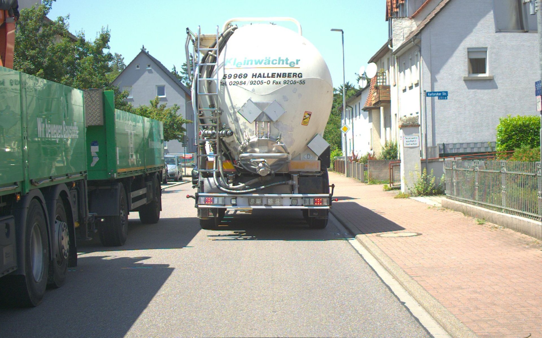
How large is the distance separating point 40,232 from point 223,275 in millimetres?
3068

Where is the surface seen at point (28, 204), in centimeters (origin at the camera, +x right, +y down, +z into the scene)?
(-239, 39, 959)

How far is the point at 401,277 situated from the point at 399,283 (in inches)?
19.8

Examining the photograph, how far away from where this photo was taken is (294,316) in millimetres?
8798

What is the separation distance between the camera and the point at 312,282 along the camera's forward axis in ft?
36.8

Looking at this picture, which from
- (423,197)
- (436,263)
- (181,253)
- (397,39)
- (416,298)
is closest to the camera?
(416,298)

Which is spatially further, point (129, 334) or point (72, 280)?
point (72, 280)

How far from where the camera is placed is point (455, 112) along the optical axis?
44950 mm

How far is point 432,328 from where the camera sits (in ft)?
27.6

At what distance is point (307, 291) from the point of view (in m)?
10.5

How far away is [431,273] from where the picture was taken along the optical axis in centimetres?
1170

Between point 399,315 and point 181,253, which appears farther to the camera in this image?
point 181,253

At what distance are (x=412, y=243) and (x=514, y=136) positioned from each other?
26070mm

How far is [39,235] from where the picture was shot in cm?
942

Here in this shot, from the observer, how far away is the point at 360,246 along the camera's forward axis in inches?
611

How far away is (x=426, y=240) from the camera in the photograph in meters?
15.5

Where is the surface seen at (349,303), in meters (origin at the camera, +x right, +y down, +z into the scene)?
(0.81, 1.38, 9.75)

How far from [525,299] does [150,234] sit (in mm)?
9638

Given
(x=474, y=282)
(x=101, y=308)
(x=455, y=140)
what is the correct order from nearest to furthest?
1. (x=101, y=308)
2. (x=474, y=282)
3. (x=455, y=140)

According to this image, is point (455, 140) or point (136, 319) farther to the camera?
point (455, 140)

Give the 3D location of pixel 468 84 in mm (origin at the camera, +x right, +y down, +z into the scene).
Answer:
(9251, -3761, 44862)

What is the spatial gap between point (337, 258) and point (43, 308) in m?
5.12

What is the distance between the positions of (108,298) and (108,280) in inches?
57.5
